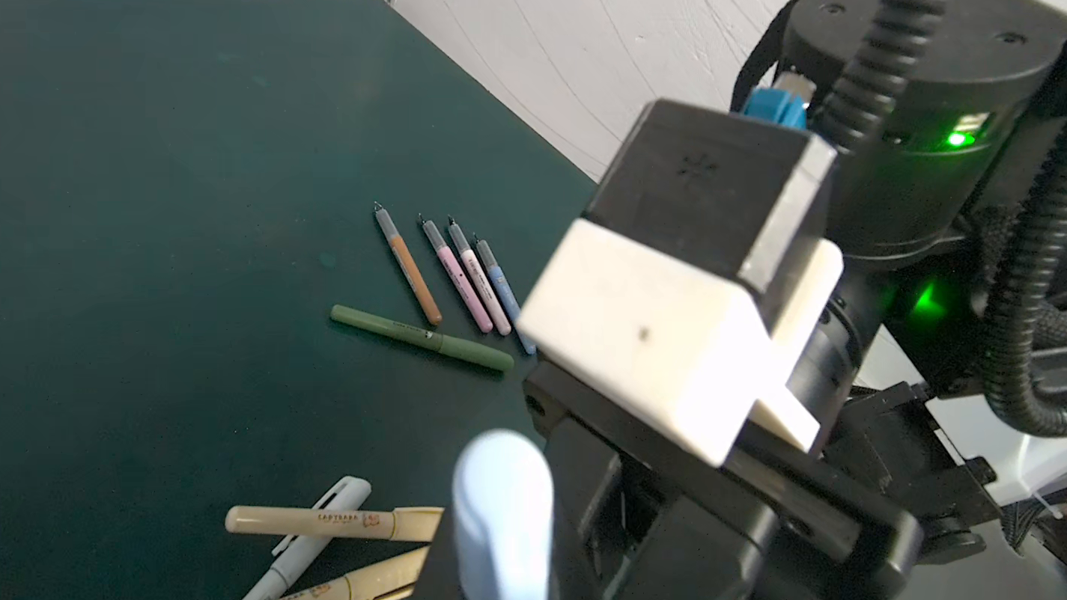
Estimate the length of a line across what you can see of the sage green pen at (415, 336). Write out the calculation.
Actual span ≈ 13.9 cm
Opposite edges: (330, 312), (513, 364)
Span in the image = sqrt((513 - 330)^2 + (364 - 312)^2) = 190 px
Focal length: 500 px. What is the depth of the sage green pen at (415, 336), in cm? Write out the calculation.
Depth = focal length * actual span / span in the image = 500 * 13.9 / 190 = 36.6 cm
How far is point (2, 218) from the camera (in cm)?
29.9
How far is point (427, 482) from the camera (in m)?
0.306
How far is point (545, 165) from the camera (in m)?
0.629
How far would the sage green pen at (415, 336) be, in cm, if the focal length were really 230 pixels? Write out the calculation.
Depth = focal length * actual span / span in the image = 230 * 13.9 / 190 = 16.8 cm
